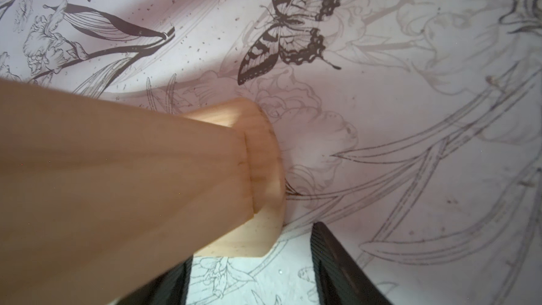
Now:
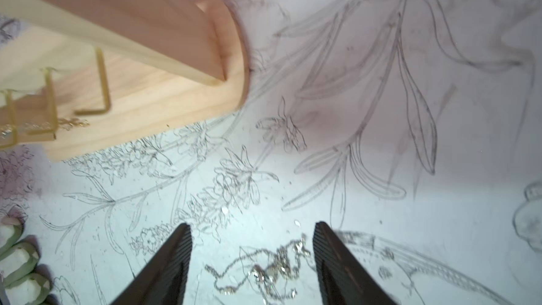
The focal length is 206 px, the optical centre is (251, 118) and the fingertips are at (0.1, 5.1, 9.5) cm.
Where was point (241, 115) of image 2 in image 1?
[274, 252]
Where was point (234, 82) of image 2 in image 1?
[269, 216]
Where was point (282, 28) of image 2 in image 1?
[347, 149]
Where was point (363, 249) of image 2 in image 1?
out of view
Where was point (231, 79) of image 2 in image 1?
[264, 210]
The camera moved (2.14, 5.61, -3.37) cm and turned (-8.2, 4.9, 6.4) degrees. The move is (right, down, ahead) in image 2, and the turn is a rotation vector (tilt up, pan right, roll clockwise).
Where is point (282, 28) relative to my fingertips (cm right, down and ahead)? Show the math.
Same point in image 1: (347, 149)
Lens distortion: small, but non-square pixels can throw off triangulation
Depth ≈ 15.4 cm
Right of the camera ≈ 2.3 cm
Down from the camera ≈ -6.3 cm
Offset = (right, down, depth) - fingertips = (2.3, -6.3, 15.4) - (0.1, 5.1, 9.5) = (2.2, -11.4, 5.9) cm
Would closing now pinch that exact spot? no
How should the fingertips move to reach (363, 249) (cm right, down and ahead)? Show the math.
Same point in image 1: out of view, so can't triangulate
Depth ≈ 14.2 cm
Right of the camera ≈ 7.7 cm
Down from the camera ≈ 8.5 cm
Offset = (right, down, depth) - fingertips = (7.7, 8.5, 14.2) - (0.1, 5.1, 9.5) = (7.6, 3.4, 4.7) cm
Would closing now pinch that exact spot? no
